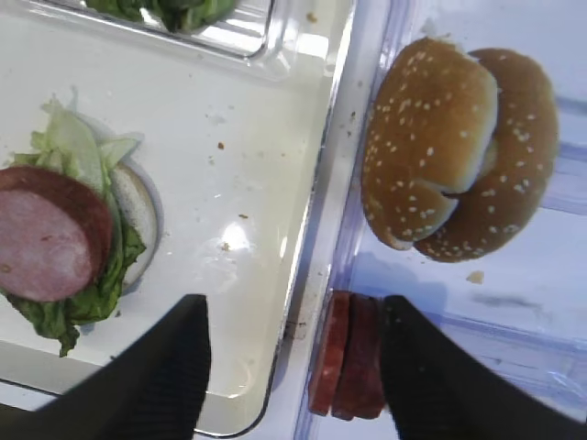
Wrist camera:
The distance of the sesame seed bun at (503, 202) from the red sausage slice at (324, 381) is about one hundred eleven millimetres.
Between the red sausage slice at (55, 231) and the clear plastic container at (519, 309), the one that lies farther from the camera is the clear plastic container.
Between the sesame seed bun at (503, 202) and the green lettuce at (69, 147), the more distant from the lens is the green lettuce.
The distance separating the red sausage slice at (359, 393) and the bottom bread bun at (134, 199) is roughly one hundred fifty-seven millimetres.
